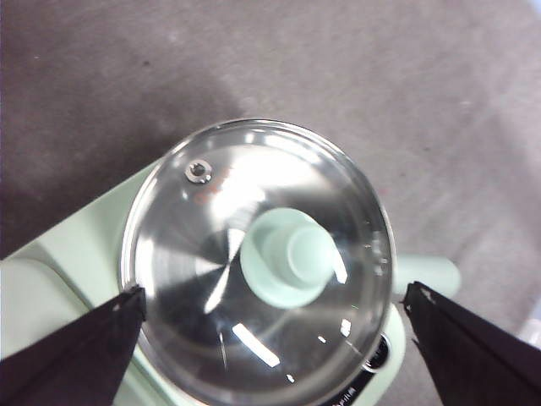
[request] Suppose you drive the end effector forward by 10 cm. Would you still come up short of the lid?
[reply] no
[request] Are you pointing at the lid closely enough that the miss is under 1 cm?
[reply] no
